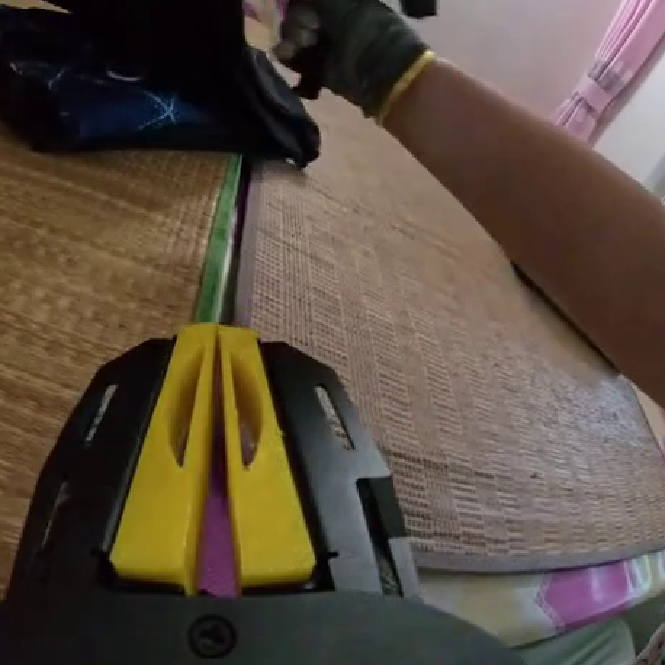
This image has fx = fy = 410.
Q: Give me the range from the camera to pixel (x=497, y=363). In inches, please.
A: 21.2 in
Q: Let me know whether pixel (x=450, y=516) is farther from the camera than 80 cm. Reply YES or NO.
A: NO
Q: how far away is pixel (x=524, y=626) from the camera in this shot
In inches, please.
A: 12.0 in
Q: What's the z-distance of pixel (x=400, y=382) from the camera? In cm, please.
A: 40.1 cm
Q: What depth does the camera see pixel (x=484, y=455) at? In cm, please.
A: 40.6 cm
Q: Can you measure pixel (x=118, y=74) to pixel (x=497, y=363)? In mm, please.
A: 583 mm
